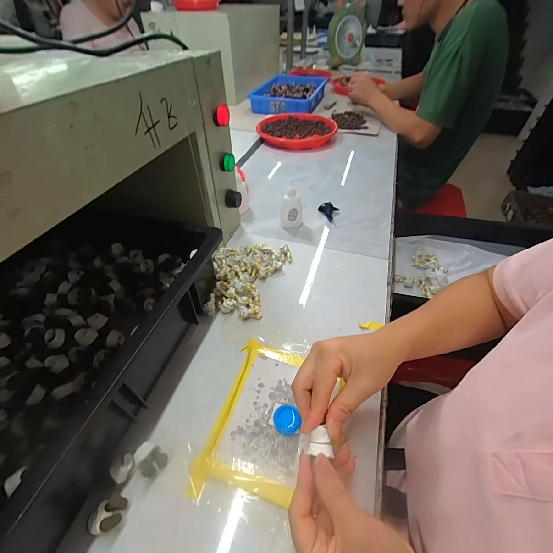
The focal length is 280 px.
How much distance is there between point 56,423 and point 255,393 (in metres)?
0.200

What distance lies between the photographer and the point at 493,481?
0.616 feet

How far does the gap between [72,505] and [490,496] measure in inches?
13.42

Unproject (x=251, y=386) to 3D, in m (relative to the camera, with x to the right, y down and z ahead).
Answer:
(-0.030, 0.131, 0.328)

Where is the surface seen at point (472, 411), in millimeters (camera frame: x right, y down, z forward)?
(162, 111, 228)

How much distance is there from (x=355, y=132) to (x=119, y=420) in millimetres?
1011

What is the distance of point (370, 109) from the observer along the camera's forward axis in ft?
3.497

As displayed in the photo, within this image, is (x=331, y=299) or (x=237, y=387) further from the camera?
(x=331, y=299)

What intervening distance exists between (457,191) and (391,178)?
2.312 feet

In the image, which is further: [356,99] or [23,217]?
[356,99]

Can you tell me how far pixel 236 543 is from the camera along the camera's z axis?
23.6 centimetres

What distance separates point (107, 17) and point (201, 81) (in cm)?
142.9

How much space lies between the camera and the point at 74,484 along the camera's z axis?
0.837 feet

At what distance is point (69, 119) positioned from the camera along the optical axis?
0.204 m

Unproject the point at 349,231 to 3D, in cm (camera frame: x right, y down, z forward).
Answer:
(14.5, -9.0, 54.7)

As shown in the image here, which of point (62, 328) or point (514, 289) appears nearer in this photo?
point (514, 289)

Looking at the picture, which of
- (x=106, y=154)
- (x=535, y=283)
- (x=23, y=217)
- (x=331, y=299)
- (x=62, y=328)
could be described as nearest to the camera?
(x=23, y=217)

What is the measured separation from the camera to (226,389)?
1.089 ft

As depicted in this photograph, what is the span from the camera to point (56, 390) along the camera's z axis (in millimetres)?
296

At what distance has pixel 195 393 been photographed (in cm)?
32.3

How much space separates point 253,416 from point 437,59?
1.007m

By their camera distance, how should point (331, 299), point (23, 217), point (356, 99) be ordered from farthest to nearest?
point (356, 99), point (331, 299), point (23, 217)

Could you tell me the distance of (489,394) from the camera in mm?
222
